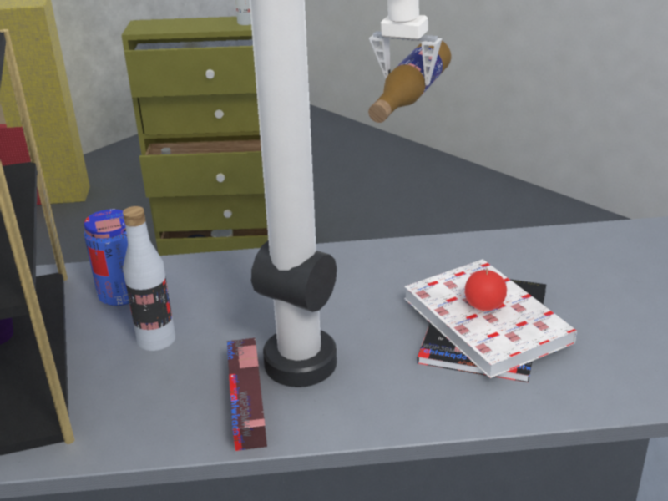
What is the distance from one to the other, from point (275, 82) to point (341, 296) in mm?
505

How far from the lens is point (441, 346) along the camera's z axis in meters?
1.301

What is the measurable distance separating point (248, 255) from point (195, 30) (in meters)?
1.389

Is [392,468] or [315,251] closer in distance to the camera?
[315,251]

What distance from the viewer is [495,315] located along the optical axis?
1.321 metres

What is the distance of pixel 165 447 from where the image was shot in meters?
1.159

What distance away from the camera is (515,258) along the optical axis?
152.5 centimetres

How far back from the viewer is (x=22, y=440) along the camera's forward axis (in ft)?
3.802

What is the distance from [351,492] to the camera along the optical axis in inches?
87.53

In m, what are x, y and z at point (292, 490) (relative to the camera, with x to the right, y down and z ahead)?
(-0.107, 0.622, 2.235)

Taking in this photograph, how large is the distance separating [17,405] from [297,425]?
0.400 meters

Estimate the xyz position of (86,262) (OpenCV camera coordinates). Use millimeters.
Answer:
(-448, 22, 1563)

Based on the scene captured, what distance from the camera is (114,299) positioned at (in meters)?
1.429

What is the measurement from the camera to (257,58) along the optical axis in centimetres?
102.9

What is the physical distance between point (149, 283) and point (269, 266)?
8.19 inches

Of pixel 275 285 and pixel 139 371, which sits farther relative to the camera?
pixel 139 371

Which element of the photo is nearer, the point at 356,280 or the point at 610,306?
the point at 610,306
